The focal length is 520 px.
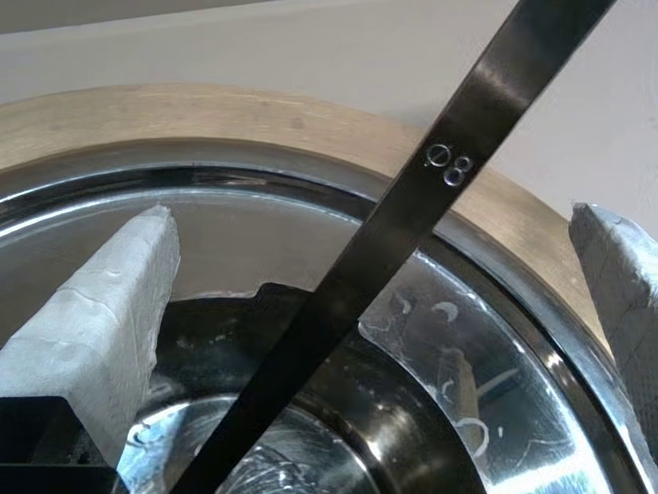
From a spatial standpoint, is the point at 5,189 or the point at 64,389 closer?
the point at 64,389

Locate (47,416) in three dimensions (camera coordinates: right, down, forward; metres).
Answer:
(-0.040, 0.024, 0.073)

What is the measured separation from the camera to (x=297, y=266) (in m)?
0.164

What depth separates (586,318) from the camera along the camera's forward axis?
165mm

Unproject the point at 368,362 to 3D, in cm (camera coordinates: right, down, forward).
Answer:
(1.2, 3.4, 15.2)

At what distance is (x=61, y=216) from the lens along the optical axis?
0.157 m

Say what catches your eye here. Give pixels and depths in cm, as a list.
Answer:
- brass flange [138,118]: 18.0 cm
- thin ladle handle [473,118]: 9.5 cm
- shiny bowl [498,388]: 15.1 cm

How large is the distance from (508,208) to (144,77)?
0.484ft

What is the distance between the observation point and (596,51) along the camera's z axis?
26.2cm

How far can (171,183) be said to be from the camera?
170 millimetres

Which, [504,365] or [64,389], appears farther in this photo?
[504,365]

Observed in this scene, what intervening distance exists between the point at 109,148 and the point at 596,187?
185 millimetres

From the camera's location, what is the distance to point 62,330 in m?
0.088

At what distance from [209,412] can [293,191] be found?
0.075 meters

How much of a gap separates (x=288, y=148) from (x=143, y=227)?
0.074 metres

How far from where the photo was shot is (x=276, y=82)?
21.6 centimetres

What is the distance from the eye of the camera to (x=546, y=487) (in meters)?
0.137

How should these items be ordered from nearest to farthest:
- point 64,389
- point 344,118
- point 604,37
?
point 64,389
point 344,118
point 604,37
